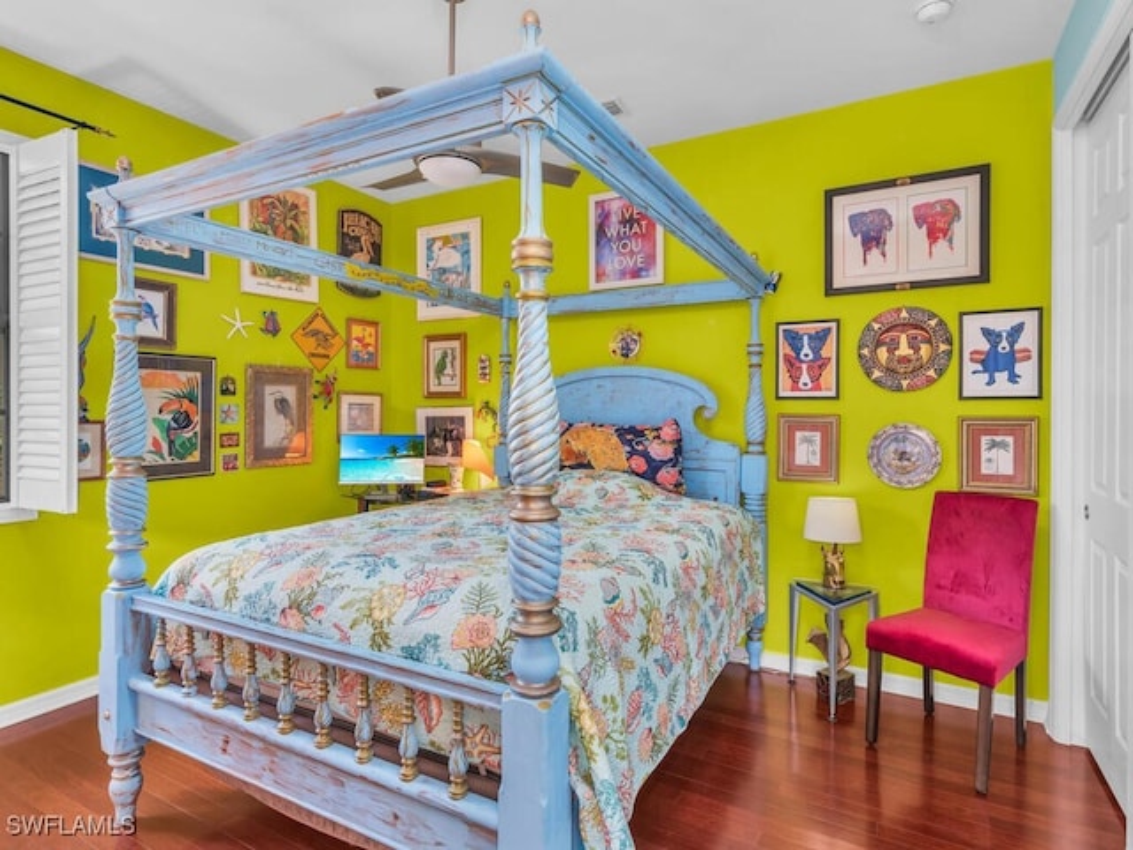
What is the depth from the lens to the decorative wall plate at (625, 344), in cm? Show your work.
Edge pixels: (626, 327), (626, 362)
True size parallel to the image plane ≈ 20.8 cm
Size in the image = 362 − 327 = 35 px
Focal length ≈ 650 px
Distance = focal length × true size / size in the image = 650 × 20.8 / 35 = 386.3 cm
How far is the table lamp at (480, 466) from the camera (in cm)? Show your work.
Edge pixels: (471, 438), (482, 487)
True size parallel to the image plane ≈ 32.7 cm
Size in the image = √((482 − 471)² + (487 − 438)²) = 50 px
Distance = focal length × true size / size in the image = 650 × 32.7 / 50 = 425.1 cm
